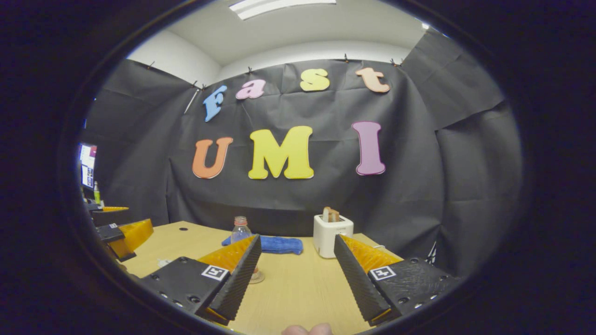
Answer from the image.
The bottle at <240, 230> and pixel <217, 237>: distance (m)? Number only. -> 0.493
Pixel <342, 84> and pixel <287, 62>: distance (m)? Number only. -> 0.873
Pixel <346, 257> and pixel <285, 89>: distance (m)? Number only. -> 1.179
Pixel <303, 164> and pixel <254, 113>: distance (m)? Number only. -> 0.567
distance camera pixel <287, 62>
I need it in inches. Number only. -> 48.2
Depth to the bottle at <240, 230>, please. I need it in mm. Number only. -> 326
